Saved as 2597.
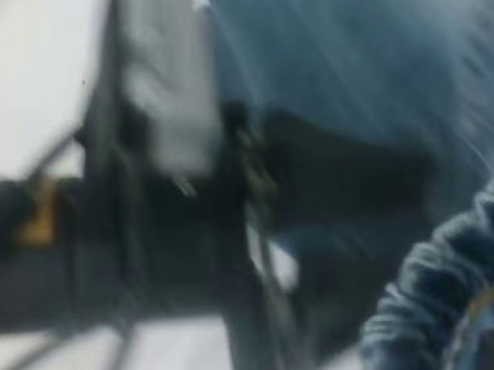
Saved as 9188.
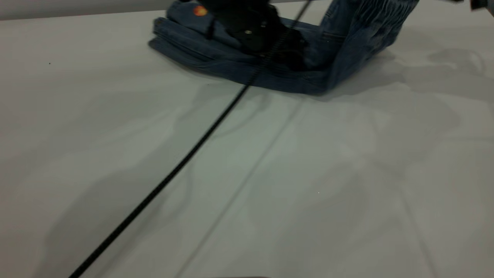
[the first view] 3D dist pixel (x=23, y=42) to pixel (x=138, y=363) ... 457 mm.
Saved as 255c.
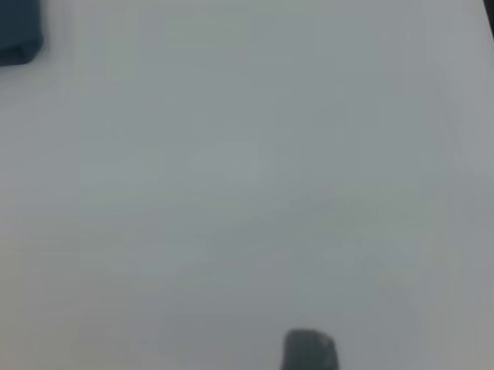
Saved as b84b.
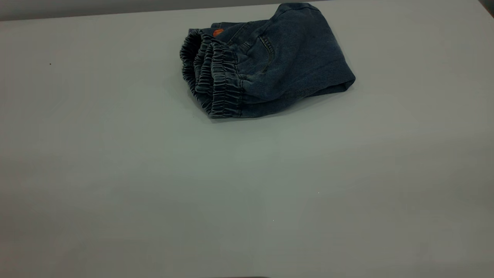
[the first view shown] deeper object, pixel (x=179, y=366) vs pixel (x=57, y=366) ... Pixel (x=57, y=366).
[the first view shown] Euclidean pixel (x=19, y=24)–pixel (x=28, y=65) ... 78 mm.
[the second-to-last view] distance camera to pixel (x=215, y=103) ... 521 mm.
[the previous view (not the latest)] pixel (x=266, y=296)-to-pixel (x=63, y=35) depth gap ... 102 mm.
